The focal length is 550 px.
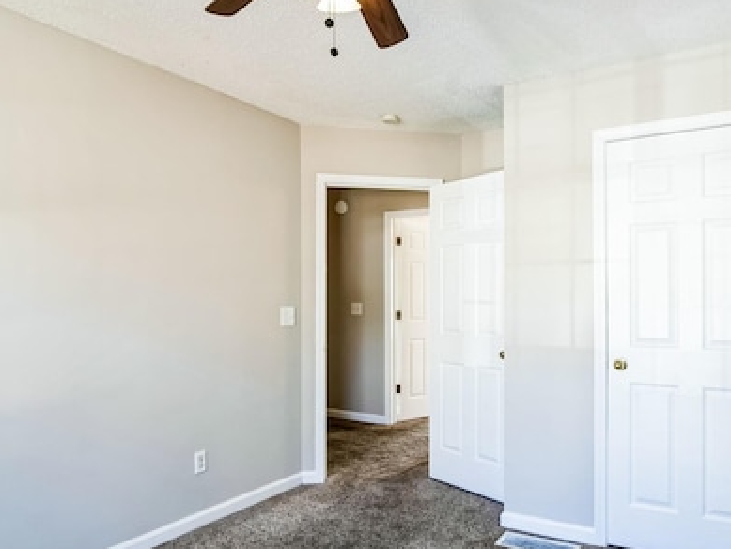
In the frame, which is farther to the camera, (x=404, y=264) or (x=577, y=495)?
(x=404, y=264)

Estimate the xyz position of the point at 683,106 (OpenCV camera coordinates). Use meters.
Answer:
(1.49, -0.79, 2.48)

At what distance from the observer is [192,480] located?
122 inches

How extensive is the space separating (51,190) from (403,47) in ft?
5.46

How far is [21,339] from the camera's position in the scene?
2.46 m

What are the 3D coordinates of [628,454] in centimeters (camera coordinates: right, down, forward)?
(129, 88, 254)

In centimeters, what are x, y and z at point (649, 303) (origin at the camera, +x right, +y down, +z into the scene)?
(137, 14, 252)

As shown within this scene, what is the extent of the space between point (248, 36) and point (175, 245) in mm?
1123

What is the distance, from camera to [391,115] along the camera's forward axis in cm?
357

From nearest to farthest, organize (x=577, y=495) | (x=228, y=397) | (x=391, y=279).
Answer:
(x=577, y=495)
(x=228, y=397)
(x=391, y=279)

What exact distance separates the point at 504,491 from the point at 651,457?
82 centimetres

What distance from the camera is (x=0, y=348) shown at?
2.40m

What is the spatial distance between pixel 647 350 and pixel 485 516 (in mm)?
1337

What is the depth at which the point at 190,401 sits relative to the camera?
3113 millimetres

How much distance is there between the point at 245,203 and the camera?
11.4ft

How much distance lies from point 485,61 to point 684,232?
1.26 m

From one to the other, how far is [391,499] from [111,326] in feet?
6.13

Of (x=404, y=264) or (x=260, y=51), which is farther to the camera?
(x=404, y=264)

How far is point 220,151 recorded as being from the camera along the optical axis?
334 cm

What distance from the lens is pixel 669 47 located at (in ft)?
8.10

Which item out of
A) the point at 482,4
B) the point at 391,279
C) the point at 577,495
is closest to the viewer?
the point at 482,4

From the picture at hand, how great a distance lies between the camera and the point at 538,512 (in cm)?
280

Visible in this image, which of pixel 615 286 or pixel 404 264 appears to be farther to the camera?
pixel 404 264
